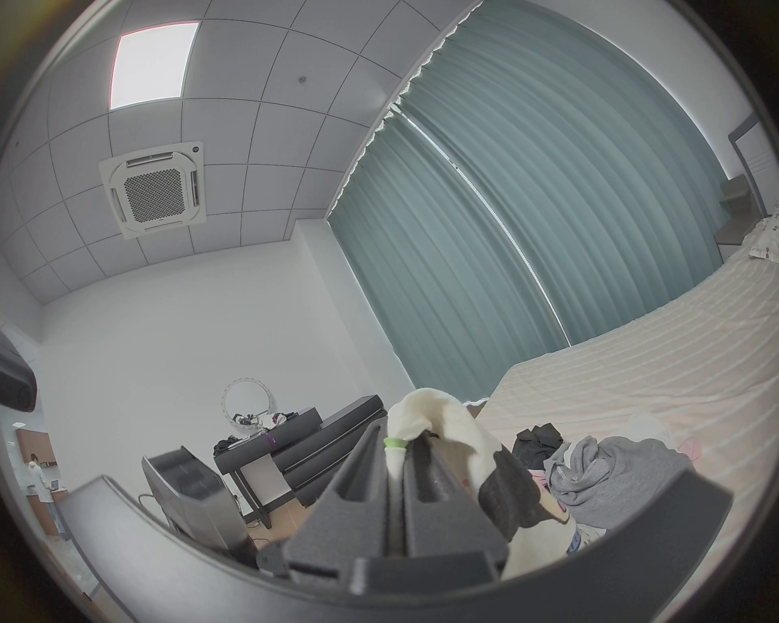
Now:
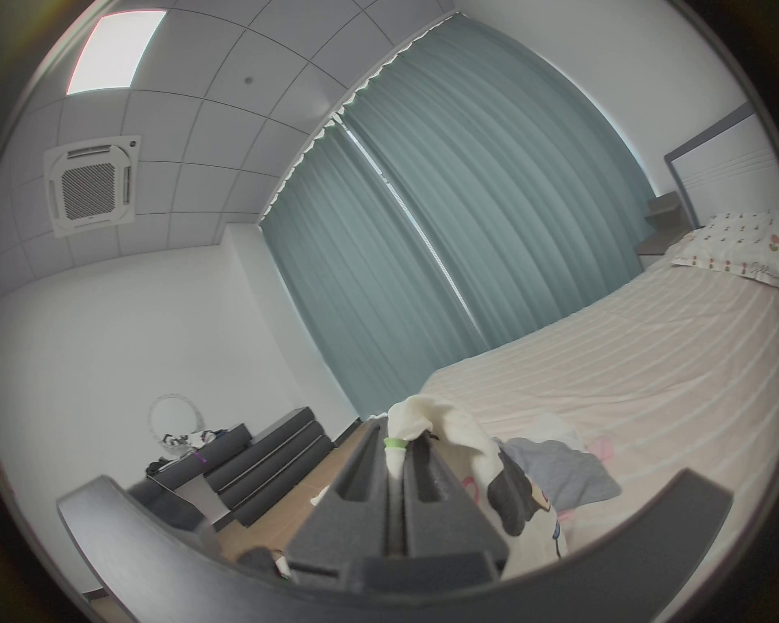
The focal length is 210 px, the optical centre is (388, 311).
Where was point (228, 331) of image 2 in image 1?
[302, 321]
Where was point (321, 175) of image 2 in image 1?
[386, 167]
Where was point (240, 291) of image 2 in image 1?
[313, 283]
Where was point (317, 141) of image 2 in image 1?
[378, 134]
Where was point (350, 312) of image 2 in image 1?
[423, 303]
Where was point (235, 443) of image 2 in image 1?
[305, 426]
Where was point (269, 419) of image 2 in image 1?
[337, 405]
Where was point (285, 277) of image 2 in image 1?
[355, 269]
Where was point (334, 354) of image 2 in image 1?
[404, 345]
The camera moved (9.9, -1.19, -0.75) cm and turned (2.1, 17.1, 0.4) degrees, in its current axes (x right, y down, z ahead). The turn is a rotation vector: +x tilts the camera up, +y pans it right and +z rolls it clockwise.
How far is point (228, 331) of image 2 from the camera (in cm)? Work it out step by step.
In image 1: (302, 321)
Lens distortion: too large to triangulate
Depth by eye ≈ 200.0 cm
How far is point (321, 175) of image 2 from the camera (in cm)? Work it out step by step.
In image 1: (386, 167)
Lens distortion: too large to triangulate
Depth by eye ≈ 180.3 cm
